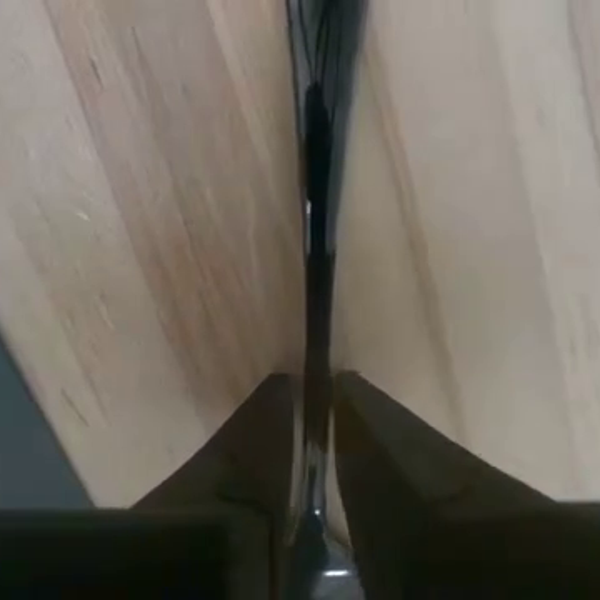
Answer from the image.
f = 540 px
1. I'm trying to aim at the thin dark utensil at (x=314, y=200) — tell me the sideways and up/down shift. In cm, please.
The planar move that aligns the end effector with the thin dark utensil at (x=314, y=200) is 0 cm left and 4 cm up.
